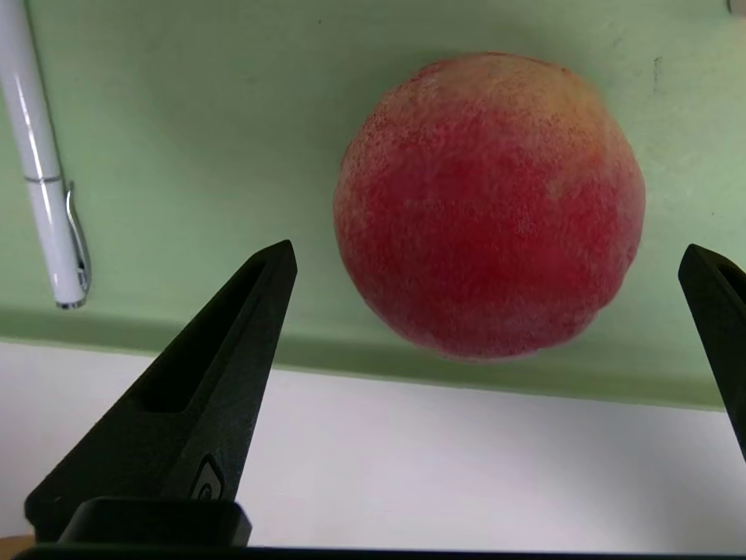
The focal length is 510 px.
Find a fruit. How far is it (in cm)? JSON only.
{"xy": [491, 191], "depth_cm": 9.1}
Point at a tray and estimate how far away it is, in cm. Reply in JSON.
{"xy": [215, 94], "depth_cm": 14.6}
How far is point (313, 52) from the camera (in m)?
0.141
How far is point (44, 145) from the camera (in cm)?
14.9
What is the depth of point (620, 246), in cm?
10.1
